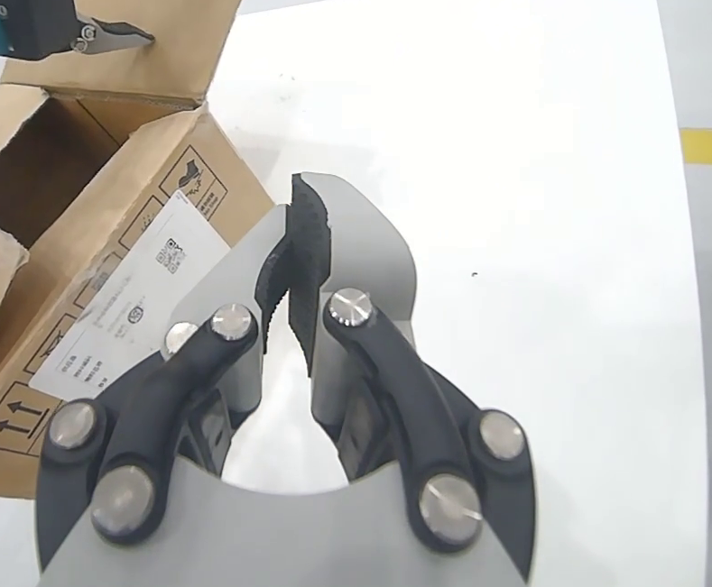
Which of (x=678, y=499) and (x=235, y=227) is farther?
(x=235, y=227)

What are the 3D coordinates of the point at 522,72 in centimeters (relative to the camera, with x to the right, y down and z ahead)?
(15.5, -20.1, 38.7)

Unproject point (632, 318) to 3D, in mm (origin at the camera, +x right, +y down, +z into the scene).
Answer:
(168, 15, 288)

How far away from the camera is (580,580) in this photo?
0.248m

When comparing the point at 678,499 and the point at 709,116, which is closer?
the point at 678,499

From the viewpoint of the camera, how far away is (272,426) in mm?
320

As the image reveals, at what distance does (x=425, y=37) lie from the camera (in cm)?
44.3

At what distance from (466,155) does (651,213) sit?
0.138m

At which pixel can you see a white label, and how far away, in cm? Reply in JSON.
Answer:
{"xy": [133, 300], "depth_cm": 24.9}

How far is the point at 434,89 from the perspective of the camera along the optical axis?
1.341 ft

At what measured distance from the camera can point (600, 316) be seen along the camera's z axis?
29.4 cm

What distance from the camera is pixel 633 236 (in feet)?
1.005

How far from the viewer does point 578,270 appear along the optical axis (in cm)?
30.8

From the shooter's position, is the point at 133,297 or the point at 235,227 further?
the point at 235,227

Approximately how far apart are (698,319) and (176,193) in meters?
0.323

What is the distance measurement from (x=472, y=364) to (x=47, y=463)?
269 mm

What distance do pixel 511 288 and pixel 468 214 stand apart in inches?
2.66

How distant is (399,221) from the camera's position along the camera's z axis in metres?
0.361
